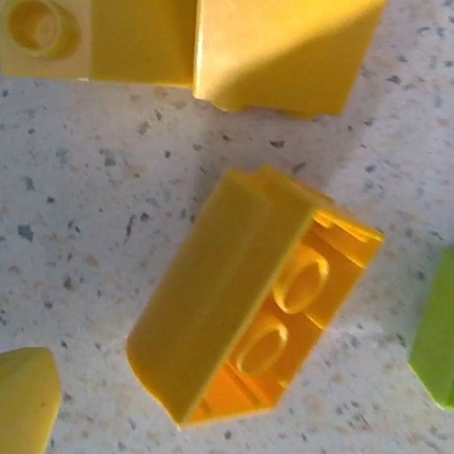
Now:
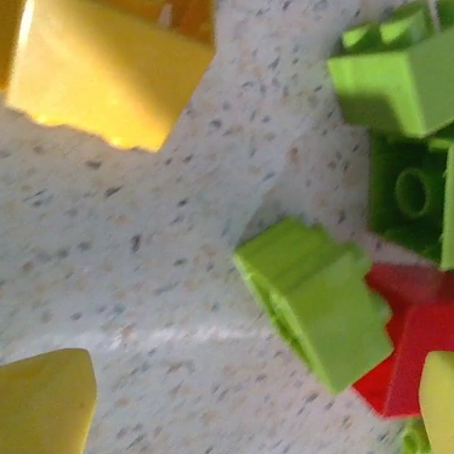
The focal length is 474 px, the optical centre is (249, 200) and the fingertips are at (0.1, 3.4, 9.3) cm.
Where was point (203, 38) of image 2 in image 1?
out of view
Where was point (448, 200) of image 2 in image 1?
out of view
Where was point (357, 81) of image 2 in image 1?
out of view
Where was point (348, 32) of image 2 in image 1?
out of view
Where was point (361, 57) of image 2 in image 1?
out of view
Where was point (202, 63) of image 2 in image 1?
[377, 8]
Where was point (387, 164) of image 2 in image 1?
out of view
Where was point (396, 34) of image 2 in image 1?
out of view
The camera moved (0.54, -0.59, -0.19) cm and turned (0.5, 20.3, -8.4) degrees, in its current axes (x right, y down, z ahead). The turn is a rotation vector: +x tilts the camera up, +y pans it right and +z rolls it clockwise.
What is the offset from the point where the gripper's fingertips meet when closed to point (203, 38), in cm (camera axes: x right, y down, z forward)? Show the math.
Match in image 1: out of view, so can't triangulate
Depth by eye ≈ 8.6 cm
Right of the camera = (x - centre x) · depth / focal length = (203 - 249) · 8.6 / 474 = -0.8 cm
Down from the camera = (y - centre y) · depth / focal length = (38 - 200) · 8.6 / 474 = -2.9 cm
Offset = (right, down, depth) - fingertips = (-0.8, -2.9, 8.6) - (0.1, 3.4, 9.3) = (-0.9, -6.3, -0.7) cm
If I closed now, would that point be between the fingertips? no
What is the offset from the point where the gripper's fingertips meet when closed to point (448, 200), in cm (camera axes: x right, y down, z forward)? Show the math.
Match in image 1: out of view, so can't triangulate
Depth by eye ≈ 11.1 cm
Right of the camera = (x - centre x) · depth / focal length = (448 - 249) · 11.1 / 474 = 4.7 cm
Down from the camera = (y - centre y) · depth / focal length = (200 - 200) · 11.1 / 474 = 0.0 cm
Offset = (right, down, depth) - fingertips = (4.7, 0.0, 11.1) - (0.1, 3.4, 9.3) = (4.6, -3.4, 1.8) cm
If I closed now, would that point be between the fingertips? no
